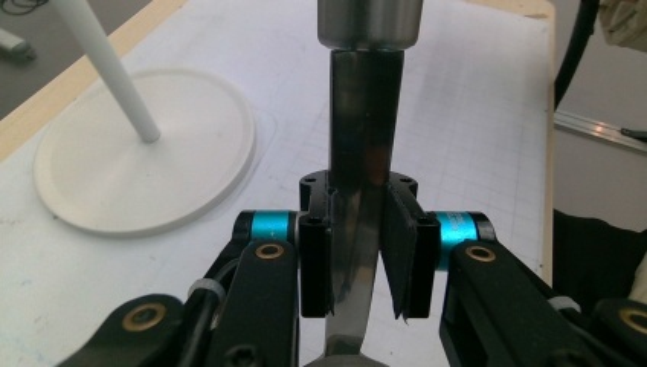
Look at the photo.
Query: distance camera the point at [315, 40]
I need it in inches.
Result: around 17.4 inches
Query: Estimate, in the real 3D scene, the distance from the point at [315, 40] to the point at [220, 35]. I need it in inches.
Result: around 5.0 inches
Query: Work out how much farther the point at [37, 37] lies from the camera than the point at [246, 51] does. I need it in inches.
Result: around 38.7 inches
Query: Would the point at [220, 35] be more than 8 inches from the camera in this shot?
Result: yes
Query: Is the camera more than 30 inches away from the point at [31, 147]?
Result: no
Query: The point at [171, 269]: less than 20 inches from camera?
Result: yes
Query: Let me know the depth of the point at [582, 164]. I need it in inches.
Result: around 46.0 inches
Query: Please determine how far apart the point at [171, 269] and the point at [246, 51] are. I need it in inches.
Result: around 11.2 inches
